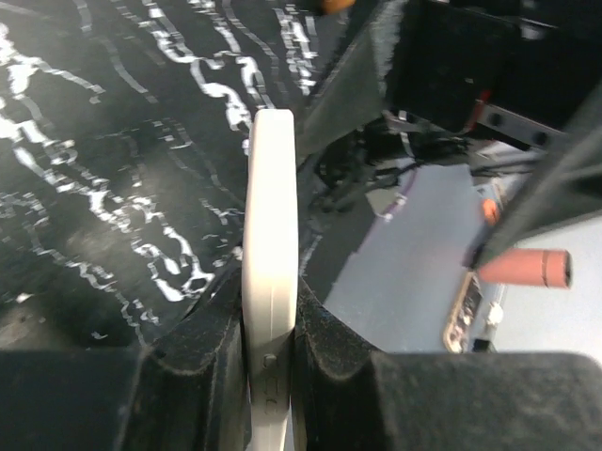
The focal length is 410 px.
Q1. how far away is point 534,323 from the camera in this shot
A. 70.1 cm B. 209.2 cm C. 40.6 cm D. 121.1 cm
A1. B. 209.2 cm

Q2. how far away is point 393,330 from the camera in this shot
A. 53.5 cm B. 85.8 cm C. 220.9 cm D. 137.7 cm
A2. A. 53.5 cm

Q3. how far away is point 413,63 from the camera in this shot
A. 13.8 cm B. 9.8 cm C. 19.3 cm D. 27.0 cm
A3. C. 19.3 cm

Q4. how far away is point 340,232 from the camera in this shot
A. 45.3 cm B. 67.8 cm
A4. A. 45.3 cm

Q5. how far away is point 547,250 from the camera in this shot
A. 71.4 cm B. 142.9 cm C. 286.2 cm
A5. A. 71.4 cm

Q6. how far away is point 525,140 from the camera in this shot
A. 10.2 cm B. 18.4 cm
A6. B. 18.4 cm

